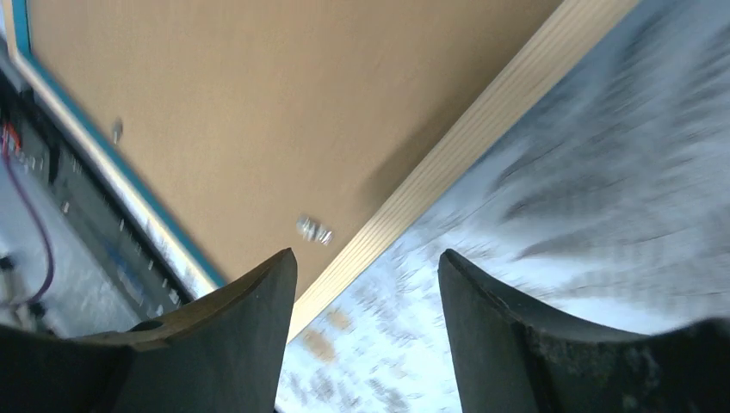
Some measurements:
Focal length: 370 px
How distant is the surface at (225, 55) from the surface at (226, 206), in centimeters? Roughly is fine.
Close to 9 cm.
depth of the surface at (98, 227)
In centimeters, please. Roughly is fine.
Maybe 40 cm.
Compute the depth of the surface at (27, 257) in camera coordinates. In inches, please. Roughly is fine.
Its depth is about 24 in.
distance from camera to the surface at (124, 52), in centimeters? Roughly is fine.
That's 24 cm.
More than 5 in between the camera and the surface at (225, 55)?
yes
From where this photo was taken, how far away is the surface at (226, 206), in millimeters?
Estimated at 242 mm.
